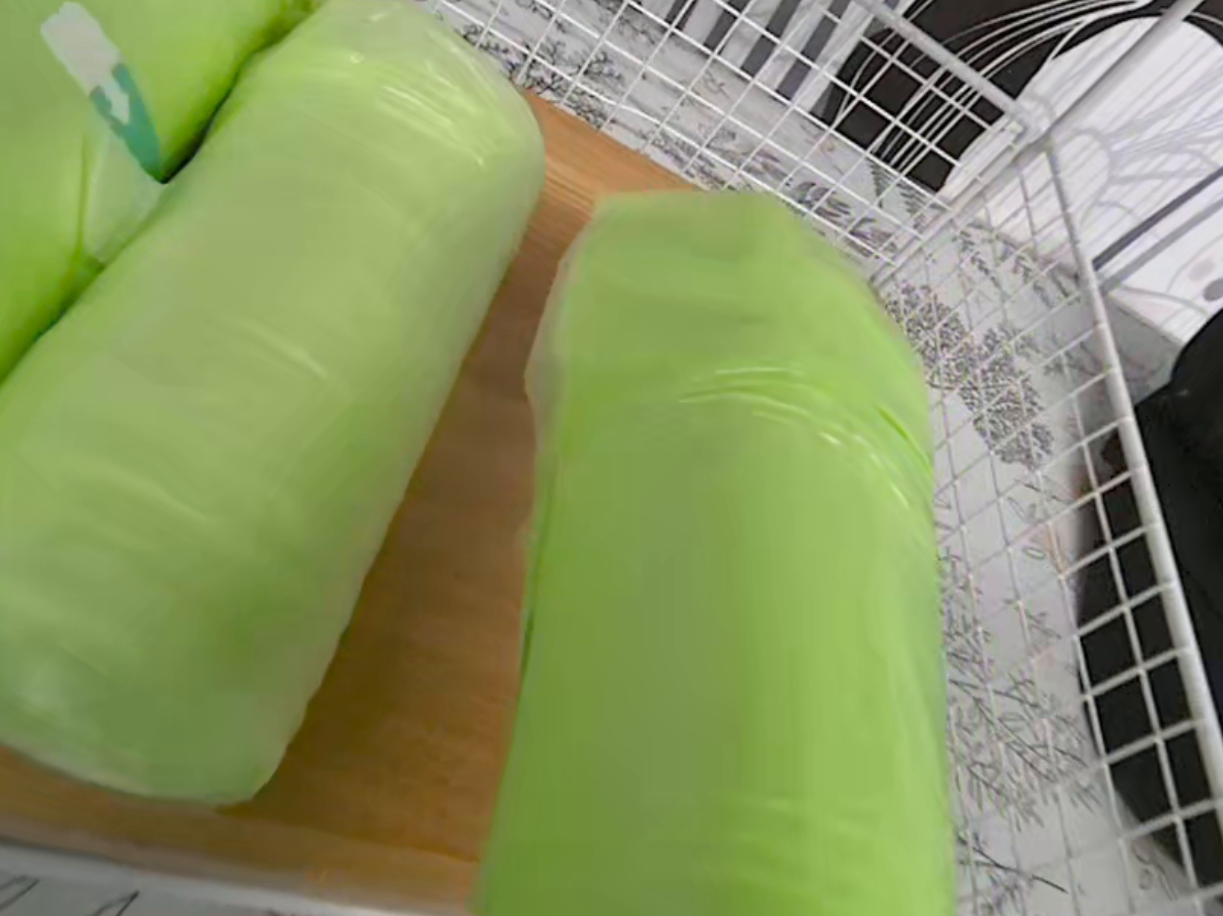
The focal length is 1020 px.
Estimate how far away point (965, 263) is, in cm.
40.8
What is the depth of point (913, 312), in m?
0.360
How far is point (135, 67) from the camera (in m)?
0.150
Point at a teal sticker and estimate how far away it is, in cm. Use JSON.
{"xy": [78, 38], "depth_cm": 14.2}
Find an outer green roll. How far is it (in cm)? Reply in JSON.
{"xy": [119, 570], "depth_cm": 11.6}
